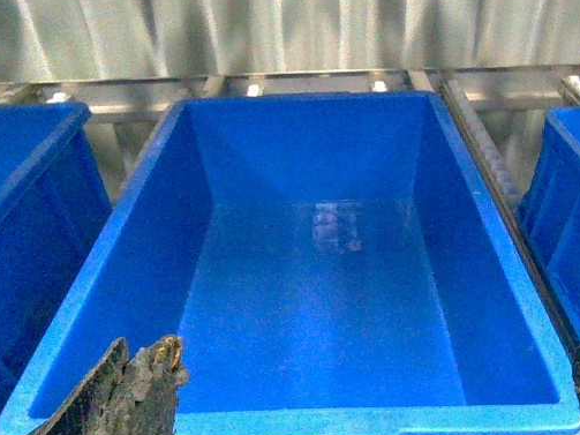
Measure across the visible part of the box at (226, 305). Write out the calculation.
Physical size ~ 36.1 cm
Endpoints: (57, 313), (539, 293)
Size in pixels = sqrt((539 - 57)**2 + (313 - 293)**2) = 482 px
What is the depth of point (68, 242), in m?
0.57
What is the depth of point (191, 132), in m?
0.65
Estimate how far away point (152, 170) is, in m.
0.51
